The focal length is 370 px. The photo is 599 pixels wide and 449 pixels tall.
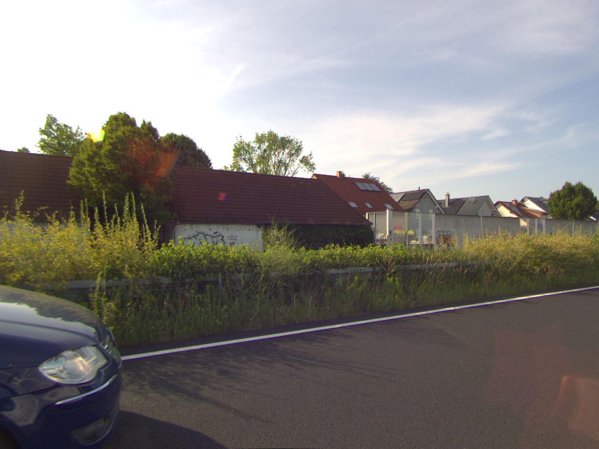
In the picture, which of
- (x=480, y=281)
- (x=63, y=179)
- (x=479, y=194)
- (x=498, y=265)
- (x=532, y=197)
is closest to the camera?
(x=480, y=281)

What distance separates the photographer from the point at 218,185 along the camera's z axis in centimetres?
2722

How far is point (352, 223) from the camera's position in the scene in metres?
31.9

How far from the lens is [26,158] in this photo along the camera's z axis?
2139cm

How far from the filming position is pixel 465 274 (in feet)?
33.1

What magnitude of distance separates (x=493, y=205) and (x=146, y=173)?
192 feet

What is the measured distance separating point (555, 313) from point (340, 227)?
2370cm

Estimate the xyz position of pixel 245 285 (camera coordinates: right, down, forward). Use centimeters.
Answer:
(-98, 104, 654)

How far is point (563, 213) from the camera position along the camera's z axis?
189 ft

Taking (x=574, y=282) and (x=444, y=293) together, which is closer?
(x=444, y=293)

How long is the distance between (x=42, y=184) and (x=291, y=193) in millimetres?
17340

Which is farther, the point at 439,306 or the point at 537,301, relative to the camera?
the point at 537,301

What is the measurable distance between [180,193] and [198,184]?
174 centimetres

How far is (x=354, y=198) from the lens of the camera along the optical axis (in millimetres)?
45969

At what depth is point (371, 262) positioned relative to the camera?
8.27 m

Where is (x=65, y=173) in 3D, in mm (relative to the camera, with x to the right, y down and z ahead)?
(-12841, -2710, 19602)

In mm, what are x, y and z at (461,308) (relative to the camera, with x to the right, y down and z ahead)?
(3061, 1546, 7170)

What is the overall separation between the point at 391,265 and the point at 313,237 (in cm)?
2097

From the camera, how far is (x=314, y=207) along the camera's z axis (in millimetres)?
30538

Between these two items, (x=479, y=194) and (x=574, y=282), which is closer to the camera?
(x=574, y=282)

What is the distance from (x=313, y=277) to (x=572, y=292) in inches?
261

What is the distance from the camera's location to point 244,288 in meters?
6.50

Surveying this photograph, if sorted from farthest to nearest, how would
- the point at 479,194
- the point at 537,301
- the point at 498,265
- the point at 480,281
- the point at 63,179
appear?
the point at 479,194 → the point at 63,179 → the point at 498,265 → the point at 480,281 → the point at 537,301
